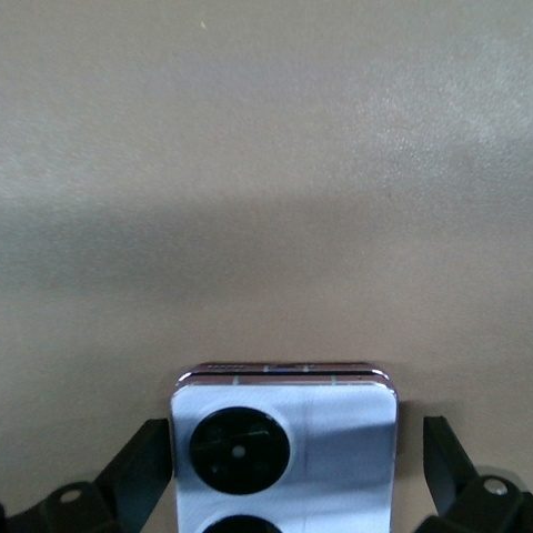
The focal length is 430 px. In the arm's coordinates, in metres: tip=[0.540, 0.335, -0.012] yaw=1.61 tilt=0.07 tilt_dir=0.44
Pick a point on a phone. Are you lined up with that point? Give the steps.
Phone: at (285, 450)
Where the gripper would land: (297, 424)
Error right in the image ≈ -0.003 m
Error up in the image ≈ 0.006 m (as if seen from straight overhead; perspective puts the point's pixel below the landing spot)
Image right, in the arm's axes = (cos(yaw), sin(yaw)) = (cos(1.61), sin(1.61)) = (-0.039, 0.999)
Image up, in the arm's axes = (-sin(yaw), cos(yaw)) = (-0.999, -0.039)
Move = error right × image right + error up × image up = -0.003 × (-0.039, 0.999) + 0.006 × (-0.999, -0.039) = (-0.006, -0.003) m
Target = tip + move = (0.540, 0.335) + (-0.006, -0.003) = (0.534, 0.332) m
Distance to move = √((-0.006)² + (-0.003)²) = 0.007 m
Lined up (within 0.02 m)? 0.007 < 0.02, so yes
